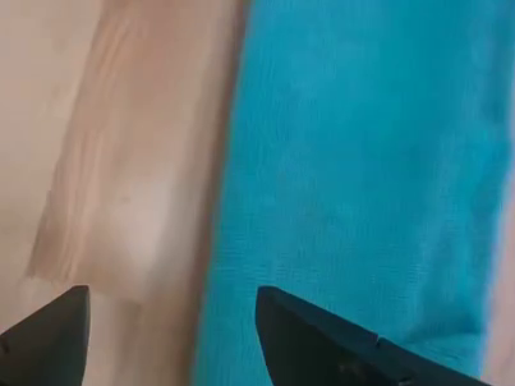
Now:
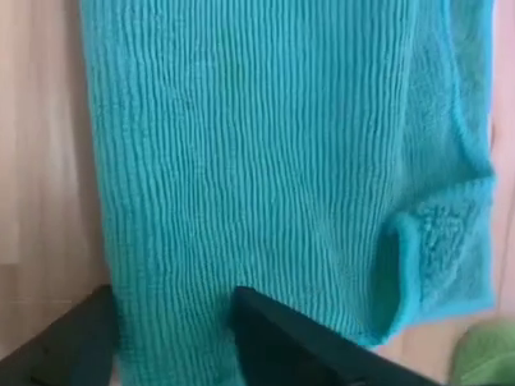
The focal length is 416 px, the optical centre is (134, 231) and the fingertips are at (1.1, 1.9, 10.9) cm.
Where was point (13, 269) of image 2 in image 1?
[138, 306]
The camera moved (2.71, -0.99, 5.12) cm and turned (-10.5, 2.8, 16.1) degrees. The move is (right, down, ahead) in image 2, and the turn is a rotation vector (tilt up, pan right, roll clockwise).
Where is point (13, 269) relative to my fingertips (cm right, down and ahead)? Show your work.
Same point in image 1: (138, 306)
Lens distortion: small
Corrected for the turn = (138, 306) rotated by (10.5, -2.8, -16.1) degrees = (128, 229)
Disparity in x = 128 − 13 = 115 px
Pixels from centre = 128 − 134 = -6 px
Depth = (focal length × move right − pixels from centre × move ahead) / disparity = (416 × 2.71 − (-6) × 5.12) / 115 = (1127.36 − (-30.72)) / 115 = 1158.08 / 115 = 10.1 cm
Right of the camera = (x − centre x) × depth / focal length = (13 − 134) × 10.1 / 416 = -2.9 cm
Down from the camera = (y − centre y) × depth / focal length = (269 − 231) × 10.1 / 416 = 0.9 cm
From the fingertips = (right, down, depth) − fingertips = (-2.9, 0.9, 10.1) − (1.1, 1.9, 10.9) = (-4.0, -1.0, -0.8) cm
Would closing now pinch that exact spot? maybe
